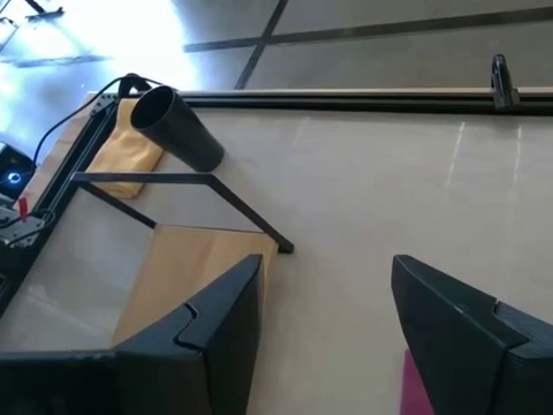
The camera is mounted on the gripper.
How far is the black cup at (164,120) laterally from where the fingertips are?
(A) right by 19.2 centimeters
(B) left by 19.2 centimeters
(B)

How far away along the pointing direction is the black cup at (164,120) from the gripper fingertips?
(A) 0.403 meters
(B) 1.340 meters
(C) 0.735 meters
(A)

